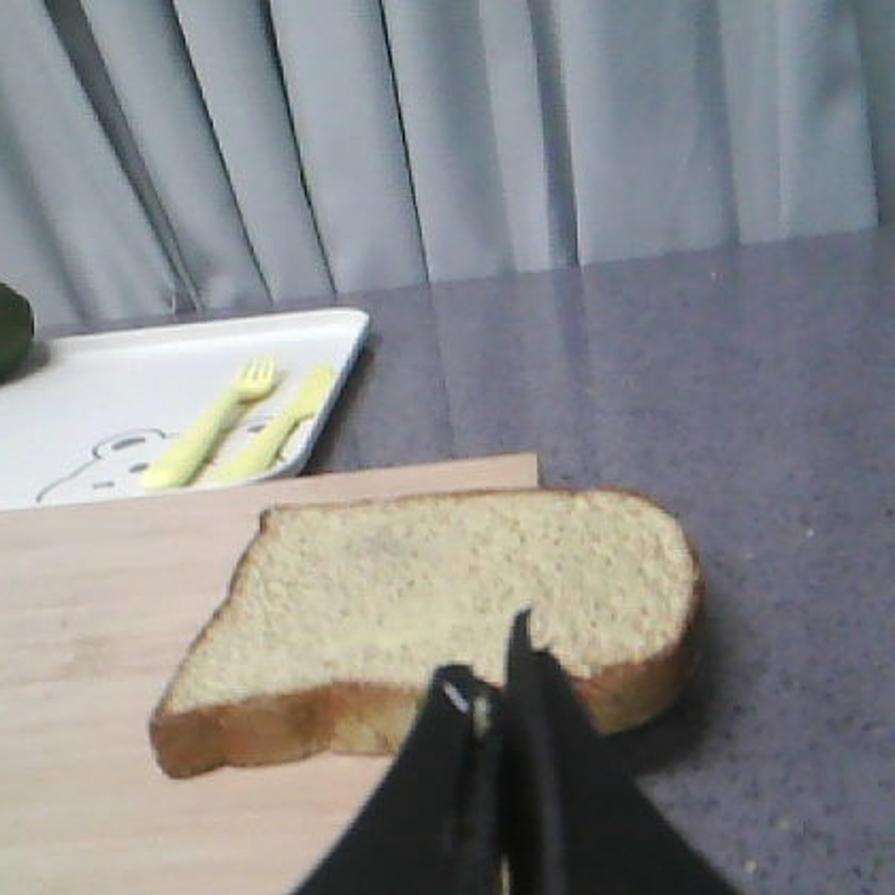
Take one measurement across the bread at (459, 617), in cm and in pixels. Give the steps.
Real size ≈ 14.1 cm
Endpoints: (190, 646), (698, 592)
Apparent size = √((698 - 190)² + (646 - 592)²) = 511 px
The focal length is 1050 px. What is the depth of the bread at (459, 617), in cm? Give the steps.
Distance = focal length × real size / apparent size = 1050 × 14.1 / 511 = 29.0 cm
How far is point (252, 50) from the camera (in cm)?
72.1
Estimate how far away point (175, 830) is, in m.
0.252
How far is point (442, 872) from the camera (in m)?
0.073
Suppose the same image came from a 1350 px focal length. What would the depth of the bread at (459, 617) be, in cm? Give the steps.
Distance = focal length × real size / apparent size = 1350 × 14.1 / 511 = 37.3 cm
